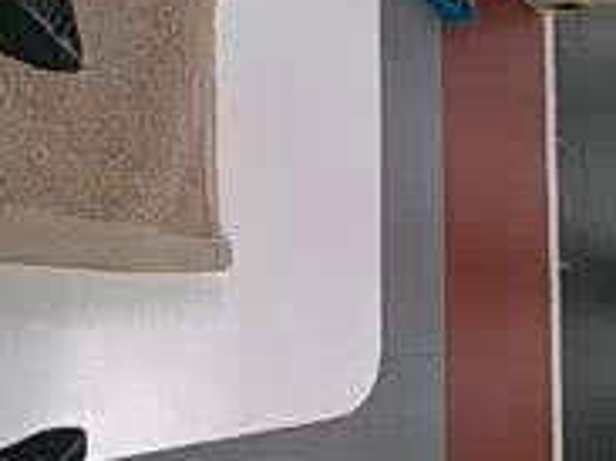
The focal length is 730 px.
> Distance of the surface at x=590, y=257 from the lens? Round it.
3.2 m.
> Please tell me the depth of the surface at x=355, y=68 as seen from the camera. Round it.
0.4 m.
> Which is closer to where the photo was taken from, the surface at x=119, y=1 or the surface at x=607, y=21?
The surface at x=119, y=1.
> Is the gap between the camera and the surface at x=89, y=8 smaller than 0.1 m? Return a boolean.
False
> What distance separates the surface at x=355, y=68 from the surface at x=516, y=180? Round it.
2.3 m.
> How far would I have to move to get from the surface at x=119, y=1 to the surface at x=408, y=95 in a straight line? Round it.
1.8 m.
